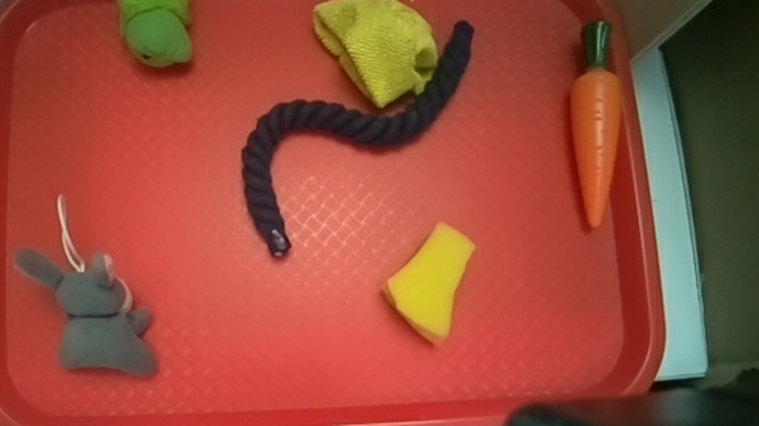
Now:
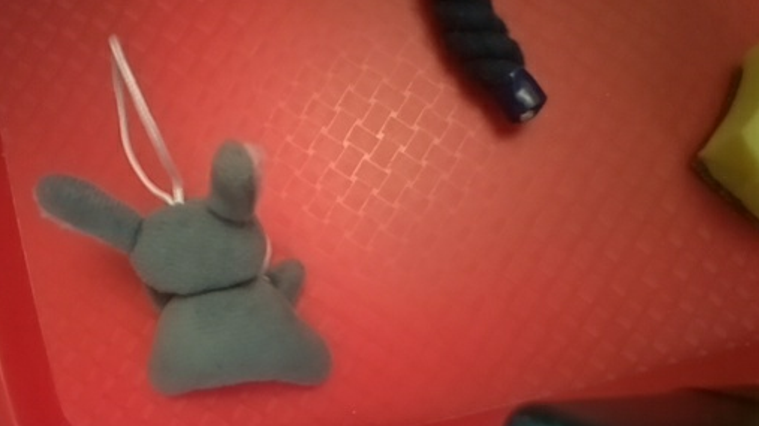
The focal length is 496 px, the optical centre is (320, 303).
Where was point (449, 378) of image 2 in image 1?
[221, 389]
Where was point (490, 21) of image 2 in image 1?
[266, 202]
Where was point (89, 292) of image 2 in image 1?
[36, 306]
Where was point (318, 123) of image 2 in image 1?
[176, 237]
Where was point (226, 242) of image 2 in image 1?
[97, 295]
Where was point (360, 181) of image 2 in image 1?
[191, 272]
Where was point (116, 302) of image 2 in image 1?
[49, 314]
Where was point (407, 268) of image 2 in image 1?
[209, 323]
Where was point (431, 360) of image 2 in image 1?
[213, 377]
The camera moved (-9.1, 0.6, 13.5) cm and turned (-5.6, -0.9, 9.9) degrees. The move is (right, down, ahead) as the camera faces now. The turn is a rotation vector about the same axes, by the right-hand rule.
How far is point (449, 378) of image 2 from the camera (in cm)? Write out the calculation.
Same point in image 1: (221, 389)
Lens distortion: small
With the camera's turn undone = (221, 389) rotated by (5.6, 0.9, -9.9) degrees = (242, 355)
Shift in x = 242 - 449 = -207 px
Pixels from centre = 242 - 320 = -78 px
Depth = (focal length · move right - pixels from centre · move ahead) / shift = (496 · (-9.1) - (-78) · 13.5) / (-207) = (-4513.6 - (-1053)) / (-207) = -3460.6 / (-207) = 16.7 cm
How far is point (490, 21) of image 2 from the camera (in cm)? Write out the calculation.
Same point in image 1: (266, 202)
Lens distortion: too large to triangulate
Depth by eye ≈ 14.6 cm
